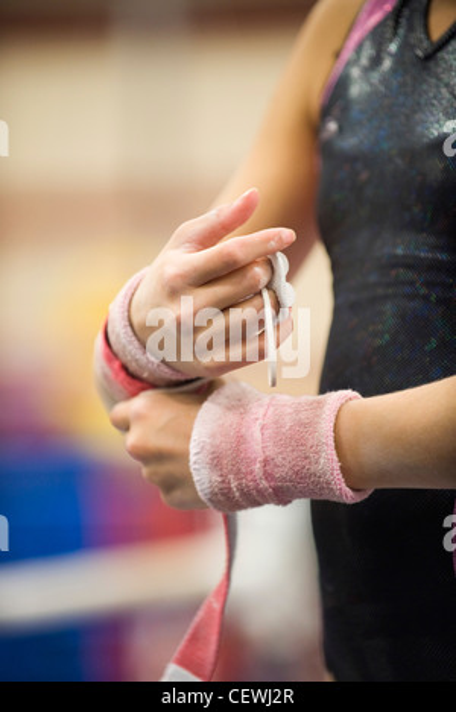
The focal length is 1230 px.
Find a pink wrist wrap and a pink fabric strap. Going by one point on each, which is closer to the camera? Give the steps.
Pink wrist wrap: at (268, 450), depth ≈ 59.4 cm
Pink fabric strap: at (205, 626), depth ≈ 69.2 cm
Compare the depths: 59.4 < 69.2
Closer to the camera: pink wrist wrap
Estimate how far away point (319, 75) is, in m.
0.737
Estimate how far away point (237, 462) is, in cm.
60.0
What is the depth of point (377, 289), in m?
0.666
